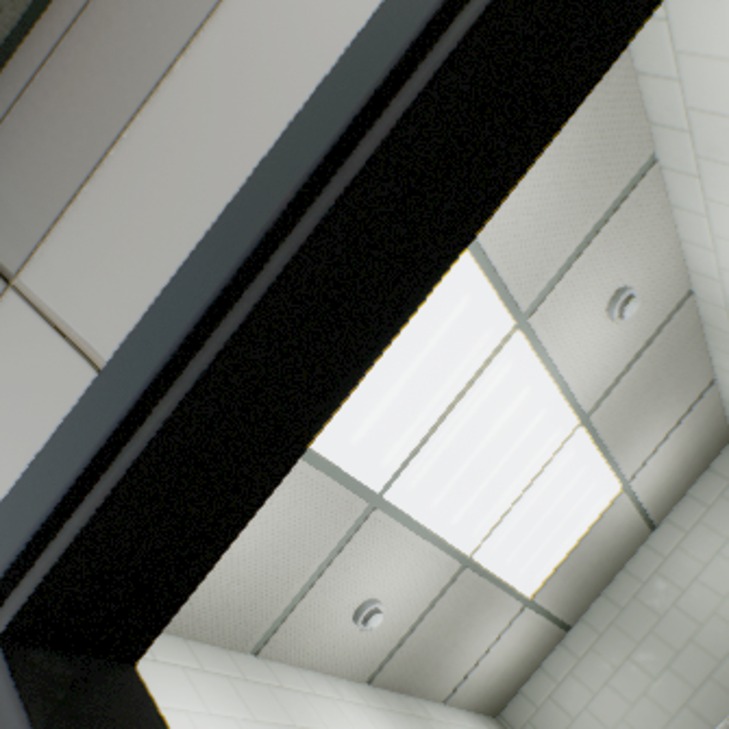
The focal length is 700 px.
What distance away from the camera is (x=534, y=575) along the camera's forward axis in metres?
4.30

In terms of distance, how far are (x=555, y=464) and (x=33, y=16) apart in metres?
3.10

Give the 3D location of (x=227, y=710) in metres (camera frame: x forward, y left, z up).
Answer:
(2.36, 0.50, -1.26)

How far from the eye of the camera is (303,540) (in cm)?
285

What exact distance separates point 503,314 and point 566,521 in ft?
5.99

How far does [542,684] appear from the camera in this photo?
503 cm

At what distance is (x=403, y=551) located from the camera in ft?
10.9

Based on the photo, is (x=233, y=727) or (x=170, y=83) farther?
(x=233, y=727)

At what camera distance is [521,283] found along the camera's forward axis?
9.83 ft

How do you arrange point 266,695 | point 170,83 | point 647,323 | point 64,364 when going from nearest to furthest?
point 64,364, point 170,83, point 266,695, point 647,323

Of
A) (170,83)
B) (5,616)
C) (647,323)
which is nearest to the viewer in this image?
(5,616)

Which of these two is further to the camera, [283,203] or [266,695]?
[266,695]

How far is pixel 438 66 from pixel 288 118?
0.21m

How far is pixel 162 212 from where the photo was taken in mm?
983

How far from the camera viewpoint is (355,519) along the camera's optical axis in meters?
2.99

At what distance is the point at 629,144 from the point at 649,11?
7.38 ft

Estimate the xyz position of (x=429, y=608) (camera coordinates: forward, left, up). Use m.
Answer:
(3.73, -0.37, -1.38)

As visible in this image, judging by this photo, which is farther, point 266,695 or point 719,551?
point 719,551

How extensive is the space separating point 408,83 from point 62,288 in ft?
1.86

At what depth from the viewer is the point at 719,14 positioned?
2.39 m

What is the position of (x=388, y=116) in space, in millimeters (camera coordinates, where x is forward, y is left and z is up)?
(805, -26, 255)

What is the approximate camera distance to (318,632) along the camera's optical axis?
318cm

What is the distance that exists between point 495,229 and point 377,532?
1.39m
